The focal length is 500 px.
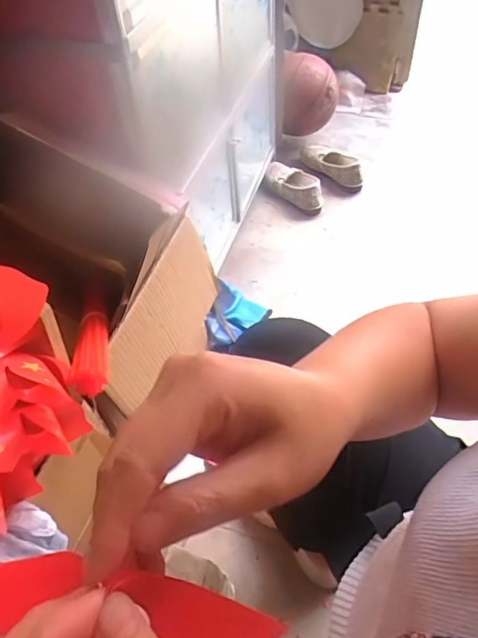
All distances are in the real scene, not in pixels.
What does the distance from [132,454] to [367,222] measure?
141.0 centimetres

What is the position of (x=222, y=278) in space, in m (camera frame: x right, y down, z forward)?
(-0.042, -0.101, 1.244)

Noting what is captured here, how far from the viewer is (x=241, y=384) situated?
0.613 ft

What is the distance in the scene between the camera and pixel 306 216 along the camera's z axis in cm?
139.7

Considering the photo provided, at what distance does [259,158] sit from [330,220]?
10.75 inches

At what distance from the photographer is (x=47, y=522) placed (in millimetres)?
487

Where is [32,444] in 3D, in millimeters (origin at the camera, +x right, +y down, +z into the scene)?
(-201, 122, 485)

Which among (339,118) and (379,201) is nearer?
(379,201)

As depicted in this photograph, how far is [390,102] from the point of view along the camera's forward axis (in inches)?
71.53

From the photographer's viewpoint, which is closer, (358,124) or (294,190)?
(294,190)

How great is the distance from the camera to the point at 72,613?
0.502 feet

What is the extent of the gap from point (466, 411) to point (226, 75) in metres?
0.973

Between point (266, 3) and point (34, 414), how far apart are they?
108.6 centimetres

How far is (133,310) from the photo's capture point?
637mm

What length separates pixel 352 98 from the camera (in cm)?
176.6

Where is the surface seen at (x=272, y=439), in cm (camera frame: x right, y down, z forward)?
(1.3, 4.6, 19.1)

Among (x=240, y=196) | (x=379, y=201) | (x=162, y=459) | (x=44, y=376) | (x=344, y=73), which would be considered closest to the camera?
(x=162, y=459)

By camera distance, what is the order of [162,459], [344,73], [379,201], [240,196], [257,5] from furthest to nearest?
1. [344,73]
2. [379,201]
3. [240,196]
4. [257,5]
5. [162,459]

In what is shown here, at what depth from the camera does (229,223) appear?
1220 millimetres

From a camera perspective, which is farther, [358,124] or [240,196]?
[358,124]

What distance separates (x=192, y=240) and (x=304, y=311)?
53.1 centimetres

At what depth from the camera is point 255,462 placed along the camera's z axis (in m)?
0.186

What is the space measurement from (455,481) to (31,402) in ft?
1.218
